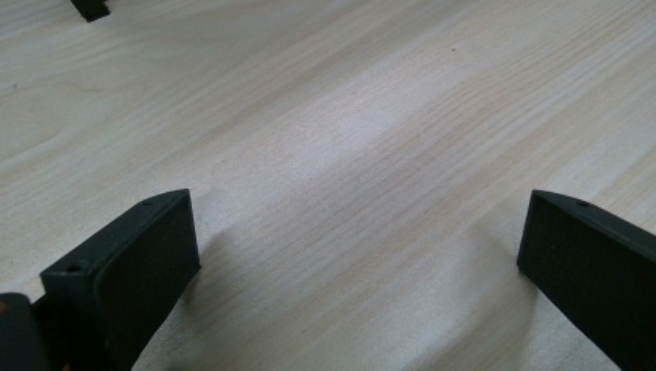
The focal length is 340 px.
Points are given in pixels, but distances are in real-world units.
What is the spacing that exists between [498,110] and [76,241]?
0.612 ft

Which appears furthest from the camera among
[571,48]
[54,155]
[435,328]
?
[571,48]

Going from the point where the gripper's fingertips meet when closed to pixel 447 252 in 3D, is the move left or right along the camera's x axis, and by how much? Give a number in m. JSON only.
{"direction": "right", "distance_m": 0.036}

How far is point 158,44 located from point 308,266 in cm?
14.3

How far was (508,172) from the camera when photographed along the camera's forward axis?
144 mm

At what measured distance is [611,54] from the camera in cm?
17.8

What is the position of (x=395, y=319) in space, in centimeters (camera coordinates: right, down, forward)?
(2.3, 4.7, 11.7)

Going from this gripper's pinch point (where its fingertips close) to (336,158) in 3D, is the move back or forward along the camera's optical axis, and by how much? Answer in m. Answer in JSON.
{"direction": "forward", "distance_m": 0.033}

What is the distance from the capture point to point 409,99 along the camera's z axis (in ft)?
0.532

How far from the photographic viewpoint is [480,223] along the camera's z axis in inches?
5.26

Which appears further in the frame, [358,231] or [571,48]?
[571,48]

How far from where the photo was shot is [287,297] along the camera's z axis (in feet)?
0.395

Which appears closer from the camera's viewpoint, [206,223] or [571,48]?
[206,223]

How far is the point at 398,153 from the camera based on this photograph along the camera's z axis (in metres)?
0.148

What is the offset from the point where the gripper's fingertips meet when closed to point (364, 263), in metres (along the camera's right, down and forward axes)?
(0.004, 0.022, 0.012)

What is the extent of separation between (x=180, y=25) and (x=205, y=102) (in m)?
0.058

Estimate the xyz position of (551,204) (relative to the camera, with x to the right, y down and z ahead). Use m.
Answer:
(0.056, 0.005, 0.084)

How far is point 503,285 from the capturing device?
0.402 ft

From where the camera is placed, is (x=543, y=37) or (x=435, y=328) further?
(x=543, y=37)

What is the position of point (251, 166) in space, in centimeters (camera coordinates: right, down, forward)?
(-3.3, -0.8, 14.5)

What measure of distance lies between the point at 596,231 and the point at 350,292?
0.248 feet

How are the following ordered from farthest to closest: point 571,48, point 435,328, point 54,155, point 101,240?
1. point 571,48
2. point 54,155
3. point 435,328
4. point 101,240

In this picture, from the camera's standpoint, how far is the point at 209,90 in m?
0.163

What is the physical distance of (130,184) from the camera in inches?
5.51

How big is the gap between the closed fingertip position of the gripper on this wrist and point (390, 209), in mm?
27

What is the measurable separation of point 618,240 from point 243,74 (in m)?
0.157

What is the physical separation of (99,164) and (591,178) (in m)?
0.212
